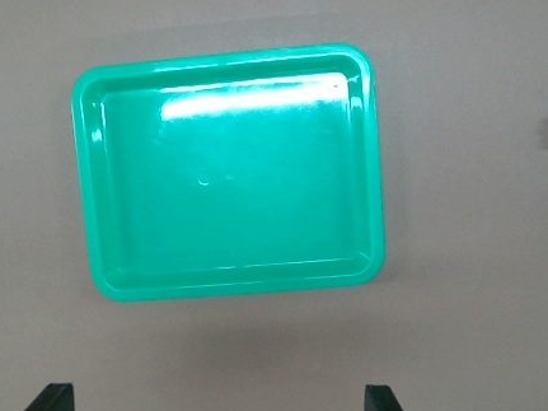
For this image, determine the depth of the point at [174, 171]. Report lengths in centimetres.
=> roughly 56.5 cm
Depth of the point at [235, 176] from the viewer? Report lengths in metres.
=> roughly 0.565 m
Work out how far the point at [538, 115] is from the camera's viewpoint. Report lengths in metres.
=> roughly 0.558 m
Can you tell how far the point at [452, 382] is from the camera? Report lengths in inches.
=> roughly 23.1 in
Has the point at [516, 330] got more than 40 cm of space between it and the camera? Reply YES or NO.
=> YES
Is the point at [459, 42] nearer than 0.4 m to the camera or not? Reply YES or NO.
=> NO
